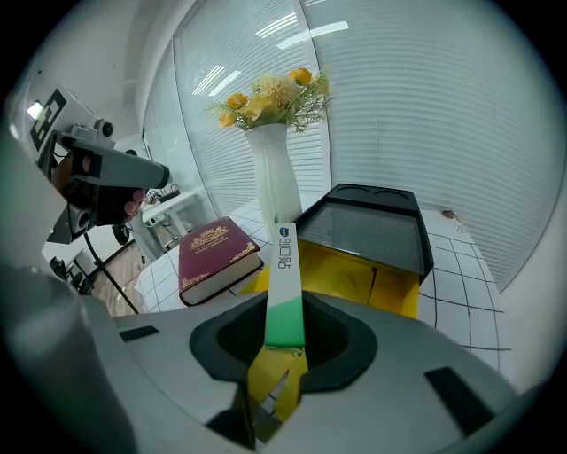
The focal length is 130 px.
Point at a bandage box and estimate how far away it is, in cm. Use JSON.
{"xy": [285, 284], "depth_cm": 9.7}
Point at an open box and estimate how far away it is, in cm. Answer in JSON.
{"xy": [353, 280], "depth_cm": 18.8}
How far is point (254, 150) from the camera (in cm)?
21.4
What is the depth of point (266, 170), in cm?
22.2
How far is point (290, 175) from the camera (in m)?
0.235
